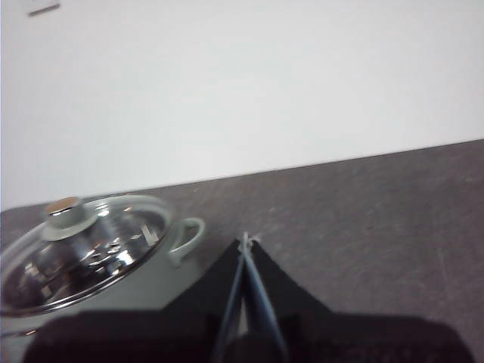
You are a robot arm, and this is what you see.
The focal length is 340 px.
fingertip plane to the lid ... 0.325 m
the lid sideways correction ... left by 0.234 m
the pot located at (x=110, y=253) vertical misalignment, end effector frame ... down by 0.215 m
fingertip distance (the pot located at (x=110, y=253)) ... 0.446 m
